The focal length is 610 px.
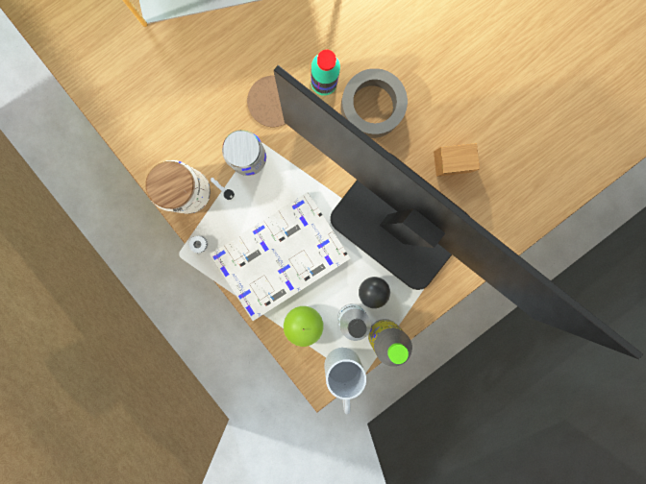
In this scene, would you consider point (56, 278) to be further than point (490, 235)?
Yes

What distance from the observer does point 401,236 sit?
100.9 cm

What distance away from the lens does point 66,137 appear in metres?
1.696

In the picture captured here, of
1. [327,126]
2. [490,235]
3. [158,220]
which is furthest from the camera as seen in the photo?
[158,220]

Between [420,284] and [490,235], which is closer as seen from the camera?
[490,235]

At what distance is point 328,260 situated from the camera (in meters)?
1.085

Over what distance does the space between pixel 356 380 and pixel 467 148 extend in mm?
450

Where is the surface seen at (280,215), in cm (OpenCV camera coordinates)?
(-7.5, -4.7, 108.2)

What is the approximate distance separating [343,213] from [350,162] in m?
0.233

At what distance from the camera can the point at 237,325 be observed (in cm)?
171.7

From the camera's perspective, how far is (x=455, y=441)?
1270 millimetres

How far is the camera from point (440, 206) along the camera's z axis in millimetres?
695

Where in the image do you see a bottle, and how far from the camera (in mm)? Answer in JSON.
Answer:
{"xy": [354, 322], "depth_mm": 985}

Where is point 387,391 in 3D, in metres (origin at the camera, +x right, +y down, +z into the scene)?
(0.184, 0.422, 1.730)

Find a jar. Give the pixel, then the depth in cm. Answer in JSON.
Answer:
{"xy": [244, 153], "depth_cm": 98.8}

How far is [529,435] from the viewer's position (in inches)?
43.09

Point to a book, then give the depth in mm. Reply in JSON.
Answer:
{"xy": [280, 255], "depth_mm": 1083}

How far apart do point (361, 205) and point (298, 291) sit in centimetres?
19.2

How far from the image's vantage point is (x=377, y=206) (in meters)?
1.100

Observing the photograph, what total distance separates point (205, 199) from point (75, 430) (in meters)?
0.432
